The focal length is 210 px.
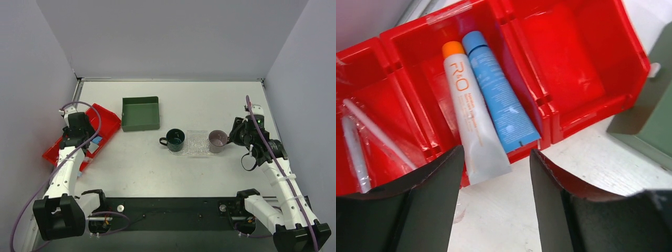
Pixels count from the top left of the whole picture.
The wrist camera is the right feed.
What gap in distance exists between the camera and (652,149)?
244 mm

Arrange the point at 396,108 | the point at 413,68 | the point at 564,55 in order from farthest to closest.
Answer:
the point at 564,55
the point at 396,108
the point at 413,68

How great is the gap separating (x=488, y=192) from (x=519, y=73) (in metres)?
0.166

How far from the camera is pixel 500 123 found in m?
0.234

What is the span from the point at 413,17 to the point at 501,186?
256mm

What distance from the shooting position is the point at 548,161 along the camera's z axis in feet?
0.368

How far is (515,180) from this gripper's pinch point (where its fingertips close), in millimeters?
147

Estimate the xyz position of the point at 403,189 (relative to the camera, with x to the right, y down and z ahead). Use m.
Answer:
(-0.036, 0.022, 0.073)

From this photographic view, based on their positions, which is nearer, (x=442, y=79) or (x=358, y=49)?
(x=358, y=49)

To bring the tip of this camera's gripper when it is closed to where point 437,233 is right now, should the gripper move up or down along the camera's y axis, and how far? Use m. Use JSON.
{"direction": "down", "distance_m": 0.032}

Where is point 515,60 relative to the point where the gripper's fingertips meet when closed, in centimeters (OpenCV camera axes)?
(1.7, -8.4, 5.3)

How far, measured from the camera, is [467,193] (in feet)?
0.916

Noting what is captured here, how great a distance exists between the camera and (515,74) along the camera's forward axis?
0.718 ft

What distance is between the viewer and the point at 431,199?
87 mm

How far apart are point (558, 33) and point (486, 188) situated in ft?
0.770

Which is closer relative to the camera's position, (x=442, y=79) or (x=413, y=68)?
(x=413, y=68)

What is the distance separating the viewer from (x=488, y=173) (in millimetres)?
225

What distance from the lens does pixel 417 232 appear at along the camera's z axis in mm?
73

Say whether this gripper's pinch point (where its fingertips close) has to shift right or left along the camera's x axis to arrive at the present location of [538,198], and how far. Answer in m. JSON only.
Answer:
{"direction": "right", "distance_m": 0.024}

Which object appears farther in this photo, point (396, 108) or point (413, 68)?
point (396, 108)

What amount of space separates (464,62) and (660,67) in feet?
0.797

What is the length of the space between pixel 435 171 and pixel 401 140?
0.606 ft

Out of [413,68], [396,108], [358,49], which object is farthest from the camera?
[396,108]

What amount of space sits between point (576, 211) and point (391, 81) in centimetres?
19.8

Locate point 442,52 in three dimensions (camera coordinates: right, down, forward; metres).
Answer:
(-0.077, -0.096, 0.258)

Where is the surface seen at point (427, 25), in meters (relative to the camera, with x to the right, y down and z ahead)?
(-0.073, -0.100, 0.199)

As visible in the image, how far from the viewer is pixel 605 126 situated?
29.3 cm
